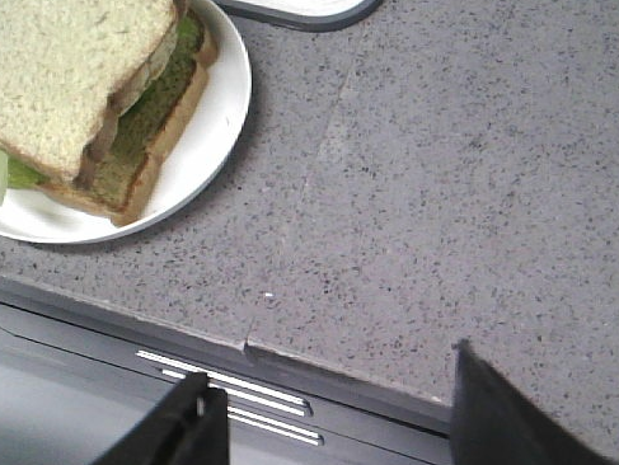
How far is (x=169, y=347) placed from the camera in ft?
1.21

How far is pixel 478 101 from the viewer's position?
0.36 metres

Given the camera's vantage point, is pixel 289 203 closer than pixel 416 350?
No

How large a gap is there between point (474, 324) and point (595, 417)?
0.216 ft

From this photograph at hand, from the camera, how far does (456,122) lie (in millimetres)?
354

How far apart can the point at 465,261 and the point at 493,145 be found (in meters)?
0.07

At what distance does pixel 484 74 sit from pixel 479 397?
12.00 inches

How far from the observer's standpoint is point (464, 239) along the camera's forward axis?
0.32 m

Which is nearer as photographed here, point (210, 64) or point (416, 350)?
point (416, 350)

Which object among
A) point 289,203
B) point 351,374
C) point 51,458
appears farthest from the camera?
point 51,458

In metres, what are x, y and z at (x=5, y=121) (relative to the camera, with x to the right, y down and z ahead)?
(-0.137, -0.050, 0.290)

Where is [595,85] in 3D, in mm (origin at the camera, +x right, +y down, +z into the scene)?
(163, -84, 357)

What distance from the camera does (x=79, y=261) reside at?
13.04 inches

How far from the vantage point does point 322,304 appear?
0.31 meters

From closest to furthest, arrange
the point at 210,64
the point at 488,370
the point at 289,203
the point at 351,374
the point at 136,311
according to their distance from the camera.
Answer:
1. the point at 488,370
2. the point at 351,374
3. the point at 136,311
4. the point at 289,203
5. the point at 210,64

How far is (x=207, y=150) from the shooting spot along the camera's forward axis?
0.35 meters

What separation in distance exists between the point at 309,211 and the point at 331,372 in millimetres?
87

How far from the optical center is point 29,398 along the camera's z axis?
45.30 inches

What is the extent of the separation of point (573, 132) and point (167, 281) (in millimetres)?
234

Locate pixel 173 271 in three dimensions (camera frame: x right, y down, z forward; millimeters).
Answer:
(-70, 20, 326)

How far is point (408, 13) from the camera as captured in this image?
1.277 ft

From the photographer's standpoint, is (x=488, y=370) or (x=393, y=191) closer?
(x=488, y=370)

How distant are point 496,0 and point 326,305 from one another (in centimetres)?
22.3
